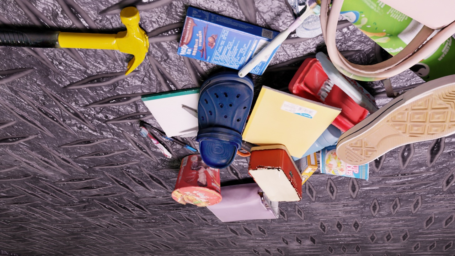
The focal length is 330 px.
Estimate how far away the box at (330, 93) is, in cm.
59.3
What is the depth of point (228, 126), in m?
0.613
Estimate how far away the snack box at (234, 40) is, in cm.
54.4
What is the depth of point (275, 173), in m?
0.722
